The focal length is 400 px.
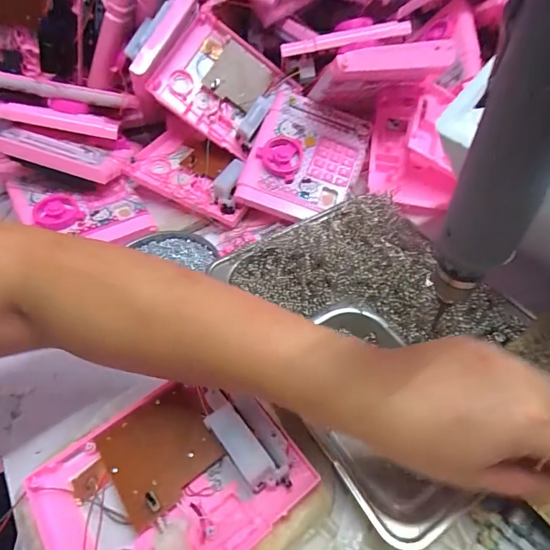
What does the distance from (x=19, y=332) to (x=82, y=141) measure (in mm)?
331

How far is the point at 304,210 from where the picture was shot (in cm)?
46.1

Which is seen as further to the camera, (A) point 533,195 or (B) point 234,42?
(B) point 234,42

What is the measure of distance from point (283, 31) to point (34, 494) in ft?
2.189

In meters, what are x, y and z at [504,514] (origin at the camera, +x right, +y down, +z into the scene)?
(0.155, 0.161, 0.270)

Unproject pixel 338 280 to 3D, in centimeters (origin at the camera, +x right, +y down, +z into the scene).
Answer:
(5.7, 0.5, 35.8)

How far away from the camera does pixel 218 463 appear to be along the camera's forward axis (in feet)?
0.953

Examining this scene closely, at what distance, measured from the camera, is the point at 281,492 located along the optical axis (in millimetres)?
273

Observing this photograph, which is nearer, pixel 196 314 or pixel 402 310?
pixel 196 314

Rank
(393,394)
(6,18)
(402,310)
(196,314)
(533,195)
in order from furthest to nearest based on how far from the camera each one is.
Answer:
(6,18) → (402,310) → (196,314) → (393,394) → (533,195)

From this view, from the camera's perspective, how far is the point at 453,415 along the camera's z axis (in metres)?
0.199

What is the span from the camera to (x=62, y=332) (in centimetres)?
24.3

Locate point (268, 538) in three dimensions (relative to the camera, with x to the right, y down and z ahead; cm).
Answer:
(-0.4, 16.5, 25.0)

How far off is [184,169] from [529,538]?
1.633 feet

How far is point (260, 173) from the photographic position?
0.461 m

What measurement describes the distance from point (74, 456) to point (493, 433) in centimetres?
28.1

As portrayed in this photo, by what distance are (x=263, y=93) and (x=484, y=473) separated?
1.593 ft

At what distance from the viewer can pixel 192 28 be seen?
1.692 feet

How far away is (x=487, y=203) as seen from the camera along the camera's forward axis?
0.551 feet

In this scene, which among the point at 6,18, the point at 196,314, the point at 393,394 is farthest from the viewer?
the point at 6,18

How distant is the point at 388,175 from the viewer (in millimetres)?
491

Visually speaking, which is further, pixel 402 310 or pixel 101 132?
pixel 101 132

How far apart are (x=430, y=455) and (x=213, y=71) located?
1.625 feet
